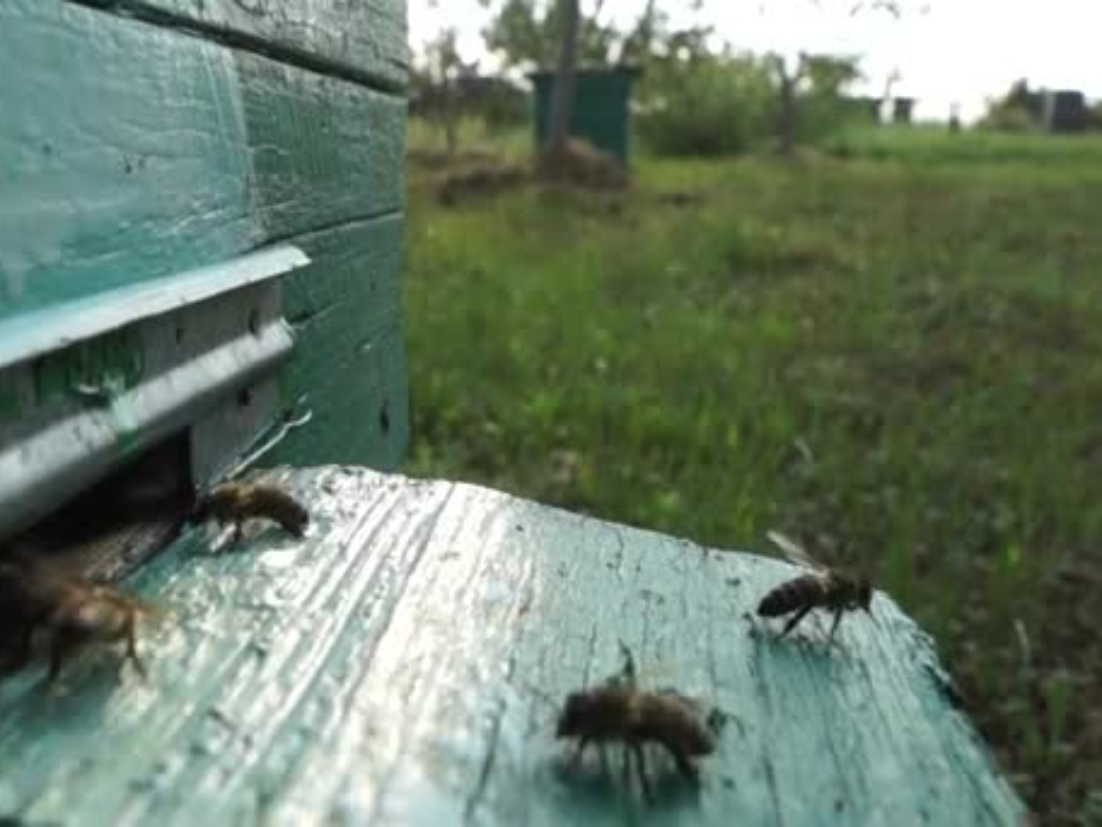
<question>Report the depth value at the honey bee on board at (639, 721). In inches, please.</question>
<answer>6.4</answer>
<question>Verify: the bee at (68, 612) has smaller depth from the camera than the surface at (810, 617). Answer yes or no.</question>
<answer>Yes.</answer>
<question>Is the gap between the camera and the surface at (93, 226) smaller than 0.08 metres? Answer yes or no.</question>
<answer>No.</answer>
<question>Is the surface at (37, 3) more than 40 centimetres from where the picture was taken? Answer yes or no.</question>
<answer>No.</answer>
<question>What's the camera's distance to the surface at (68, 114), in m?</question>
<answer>0.181</answer>
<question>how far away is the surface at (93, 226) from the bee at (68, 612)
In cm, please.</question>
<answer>4.1</answer>
